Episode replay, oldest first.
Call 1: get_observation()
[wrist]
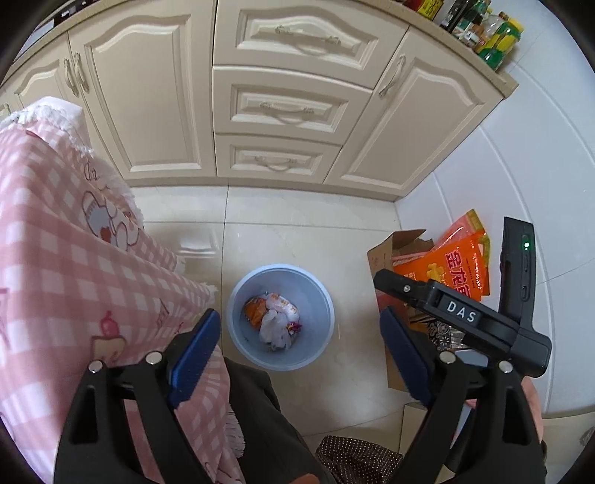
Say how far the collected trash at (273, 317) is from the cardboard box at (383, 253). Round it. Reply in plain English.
I get 0.43 meters.
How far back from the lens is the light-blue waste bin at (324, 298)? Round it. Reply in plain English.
0.54 meters.
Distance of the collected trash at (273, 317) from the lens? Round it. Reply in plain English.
0.69 meters from the camera.
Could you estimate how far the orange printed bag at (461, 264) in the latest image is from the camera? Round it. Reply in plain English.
I'd estimate 0.59 meters.
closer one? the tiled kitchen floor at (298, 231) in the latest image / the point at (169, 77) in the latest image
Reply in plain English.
The point at (169, 77) in the latest image, by the look of it.
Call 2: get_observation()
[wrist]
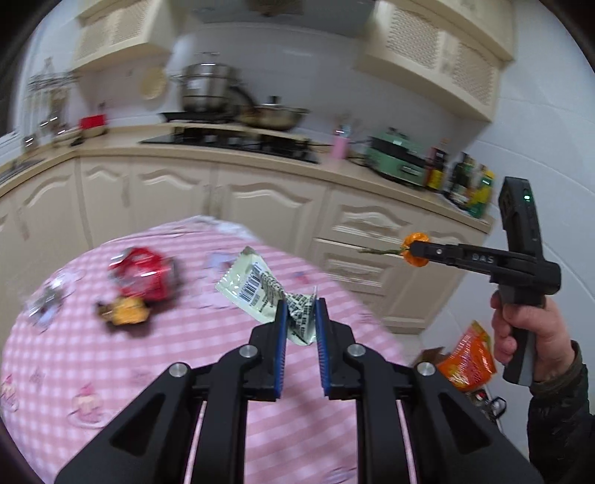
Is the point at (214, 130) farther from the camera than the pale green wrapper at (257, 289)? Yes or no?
Yes
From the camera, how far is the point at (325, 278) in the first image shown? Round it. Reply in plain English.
About 0.85 meters.
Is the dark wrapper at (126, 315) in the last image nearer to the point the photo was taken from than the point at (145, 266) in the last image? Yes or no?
Yes
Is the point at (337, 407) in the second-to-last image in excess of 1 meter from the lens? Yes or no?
No
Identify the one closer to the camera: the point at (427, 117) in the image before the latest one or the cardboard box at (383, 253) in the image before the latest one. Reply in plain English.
The closer one is the point at (427, 117) in the image before the latest one.
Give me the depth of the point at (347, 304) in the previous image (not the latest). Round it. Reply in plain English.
0.83 meters from the camera.
